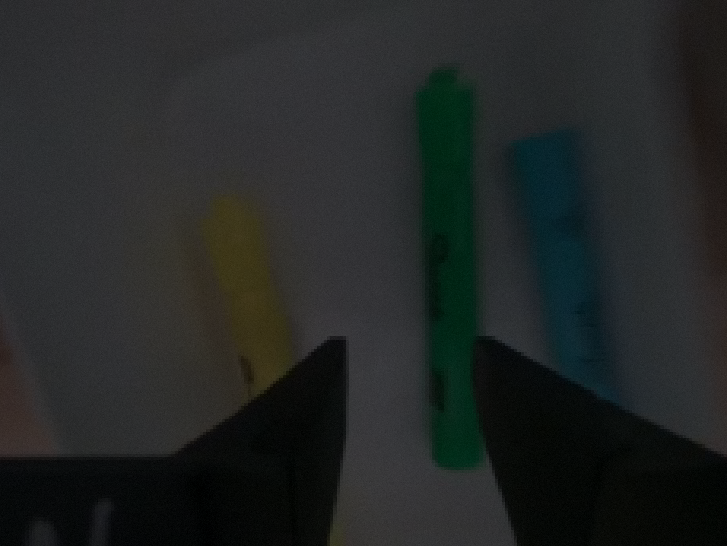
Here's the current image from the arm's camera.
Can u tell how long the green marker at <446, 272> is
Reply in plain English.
I'd say 122 millimetres.
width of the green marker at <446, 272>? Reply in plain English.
About 15 millimetres across.
